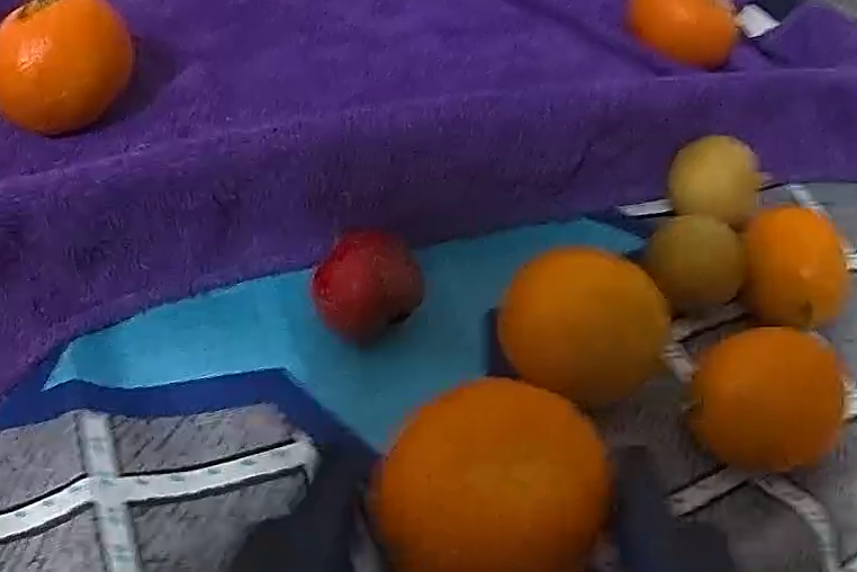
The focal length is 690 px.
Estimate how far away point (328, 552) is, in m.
0.086
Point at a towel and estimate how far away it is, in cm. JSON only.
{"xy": [315, 92], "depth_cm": 19.7}
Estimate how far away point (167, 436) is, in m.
0.124
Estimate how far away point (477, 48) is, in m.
0.228
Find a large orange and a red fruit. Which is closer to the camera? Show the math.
Large orange: at (495, 494), depth ≈ 9.8 cm
Red fruit: at (366, 284), depth ≈ 13.7 cm
Comparison: 9.8 < 13.7
Closer: large orange
